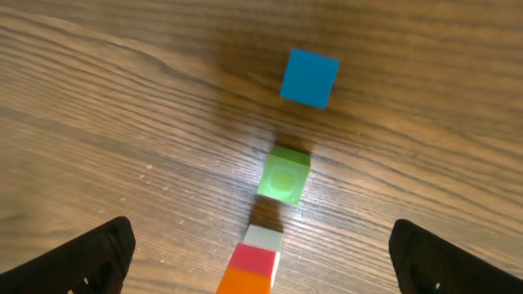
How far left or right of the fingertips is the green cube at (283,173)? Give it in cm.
Right 1.2 cm.
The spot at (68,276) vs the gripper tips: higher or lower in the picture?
Lower.
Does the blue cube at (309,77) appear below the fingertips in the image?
Nope.
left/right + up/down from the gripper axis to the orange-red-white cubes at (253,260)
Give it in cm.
Left 0.5 cm, down 5.7 cm.
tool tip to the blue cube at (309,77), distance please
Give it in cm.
Around 9.1 cm.
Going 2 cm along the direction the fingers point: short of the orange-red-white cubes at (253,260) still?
Yep.
